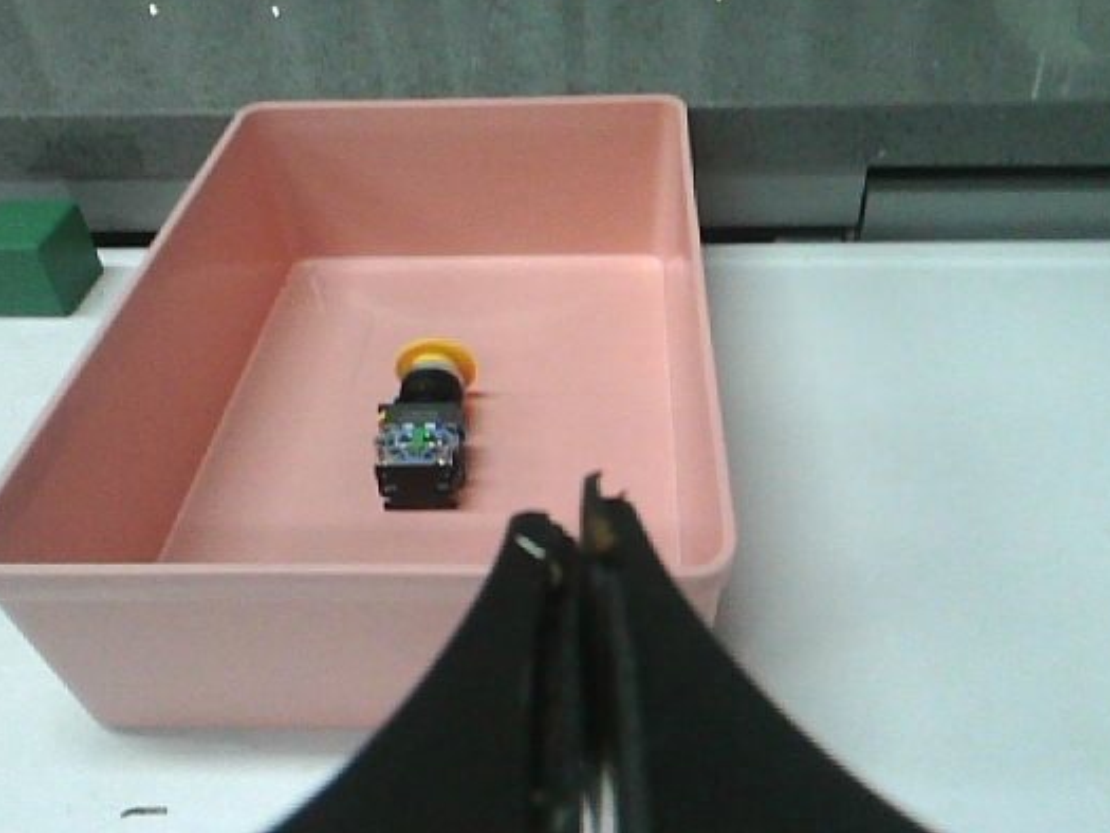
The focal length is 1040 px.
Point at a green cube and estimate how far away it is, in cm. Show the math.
Pixel: (28, 254)
Endpoints: (28, 201), (28, 316)
Apparent span = 316 - 201 = 115 px
Real span ≈ 6.5 cm
Distance from the camera = focal length * real span / apparent span = 1040 * 6.5 / 115 = 58.8 cm
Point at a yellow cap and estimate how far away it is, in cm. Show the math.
Pixel: (428, 349)
Endpoints: (401, 354), (476, 366)
Apparent span = sqrt((476 - 401)^2 + (366 - 354)^2) = 76 px
Real span ≈ 3.6 cm
Distance from the camera = focal length * real span / apparent span = 1040 * 3.6 / 76 = 49.3 cm
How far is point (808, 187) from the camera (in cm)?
60.3
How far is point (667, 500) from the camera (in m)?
0.458
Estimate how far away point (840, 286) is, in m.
0.577
